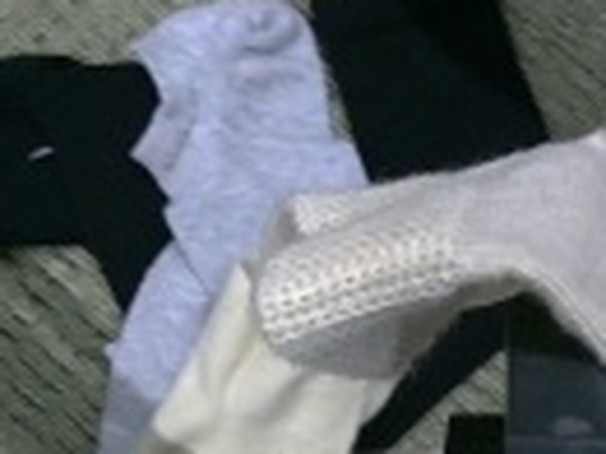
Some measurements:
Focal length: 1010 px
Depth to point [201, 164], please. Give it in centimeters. approximately 38.4 cm
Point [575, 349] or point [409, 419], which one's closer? point [575, 349]
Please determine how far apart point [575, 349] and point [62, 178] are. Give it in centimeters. approximately 32.6 cm
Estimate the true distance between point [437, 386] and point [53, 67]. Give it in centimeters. approximately 18.8 cm
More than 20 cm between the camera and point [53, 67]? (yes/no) yes
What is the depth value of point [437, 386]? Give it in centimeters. approximately 37.6 cm
